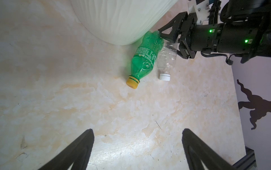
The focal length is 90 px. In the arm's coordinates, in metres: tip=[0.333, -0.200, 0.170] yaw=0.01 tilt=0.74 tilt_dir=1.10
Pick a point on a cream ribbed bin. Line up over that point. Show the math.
Cream ribbed bin: pixel (124, 22)
Where the gripper would land: (111, 114)
Gap right in the picture ≈ 0.003 m
Gap up in the picture ≈ 0.164 m
Picture right, in the arm's axes = (cos(yaw), sin(yaw)) = (cos(0.01), sin(0.01)) = (1.000, 0.010)
Picture up, in the arm's axes = (-sin(yaw), cos(yaw)) = (-0.010, 1.000)
Move = gap right × picture right + gap up × picture up = 0.003 × (1.000, 0.010) + 0.164 × (-0.010, 1.000) = (0.001, 0.164) m
Target = tip + move = (0.333, -0.200) + (0.001, 0.164) = (0.334, -0.036) m
Length of the move = √(0.001² + 0.164²) = 0.164 m
Already lined up (within 0.02 m)? 0.164 ≥ 0.02, so no
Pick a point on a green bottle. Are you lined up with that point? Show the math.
Green bottle: pixel (145, 59)
Where the gripper would land: (111, 114)
Gap right in the picture ≈ 0.066 m
Gap up in the picture ≈ 0.122 m
Picture right, in the arm's axes = (cos(yaw), sin(yaw)) = (cos(0.01), sin(0.01)) = (1.000, 0.010)
Picture up, in the arm's axes = (-sin(yaw), cos(yaw)) = (-0.010, 1.000)
Move = gap right × picture right + gap up × picture up = 0.066 × (1.000, 0.010) + 0.122 × (-0.010, 1.000) = (0.065, 0.123) m
Target = tip + move = (0.333, -0.200) + (0.065, 0.123) = (0.398, -0.077) m
Length of the move = √(0.065² + 0.123²) = 0.139 m
Lined up (within 0.02 m)? 0.139 ≥ 0.02, so no
